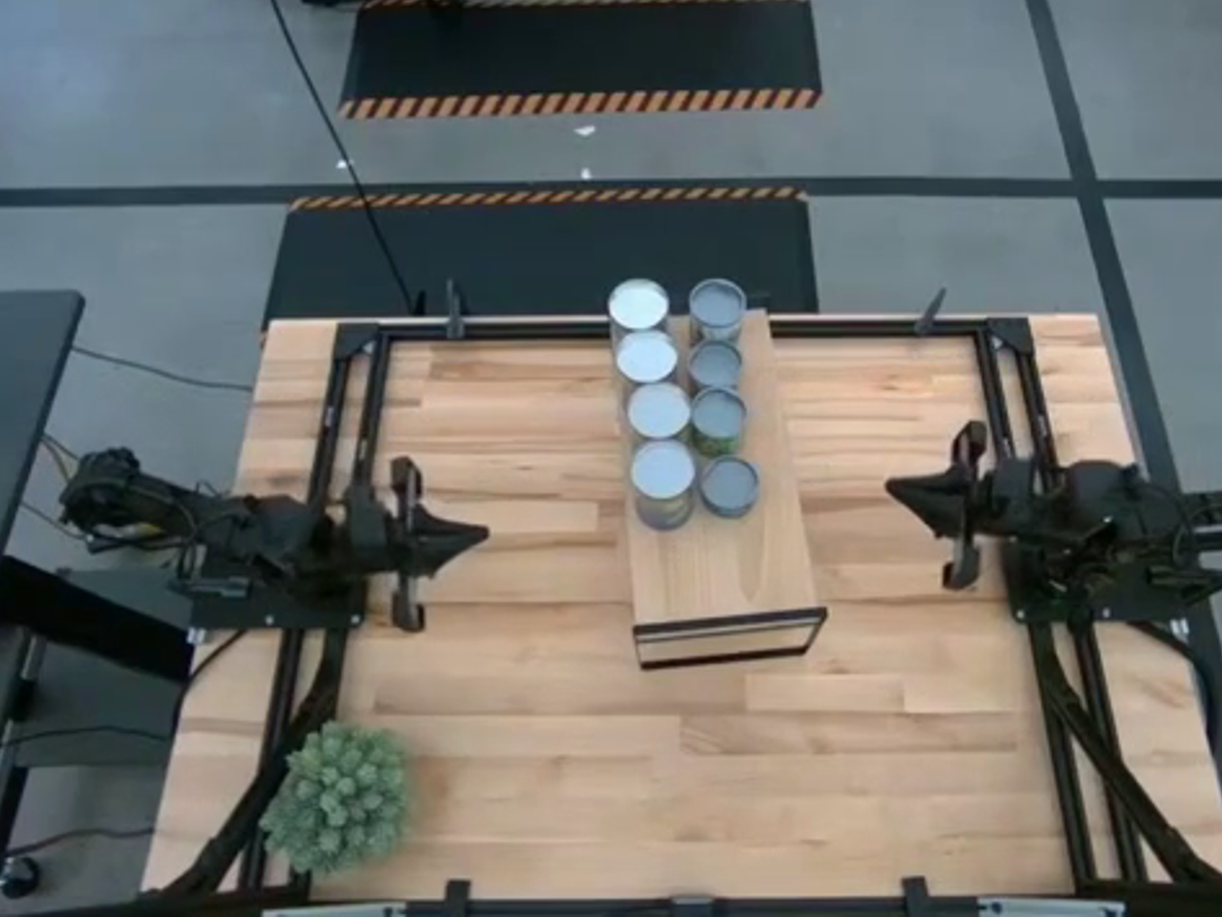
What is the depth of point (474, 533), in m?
0.866
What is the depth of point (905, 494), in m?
0.863
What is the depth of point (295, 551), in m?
0.787
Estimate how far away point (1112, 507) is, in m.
0.770
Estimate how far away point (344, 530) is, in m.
0.847
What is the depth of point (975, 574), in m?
0.805
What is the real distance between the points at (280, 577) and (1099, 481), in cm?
84.9
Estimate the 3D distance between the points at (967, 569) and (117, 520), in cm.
94.0
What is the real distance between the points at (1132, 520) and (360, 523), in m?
0.780
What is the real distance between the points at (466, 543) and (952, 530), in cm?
50.7
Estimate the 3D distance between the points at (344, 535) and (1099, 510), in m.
0.744
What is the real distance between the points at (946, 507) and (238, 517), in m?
0.696
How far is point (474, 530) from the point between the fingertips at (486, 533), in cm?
1.4
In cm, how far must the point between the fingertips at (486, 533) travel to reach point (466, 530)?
2.2
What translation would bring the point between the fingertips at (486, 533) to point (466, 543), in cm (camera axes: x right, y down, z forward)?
-2.0, 1.0, -0.9
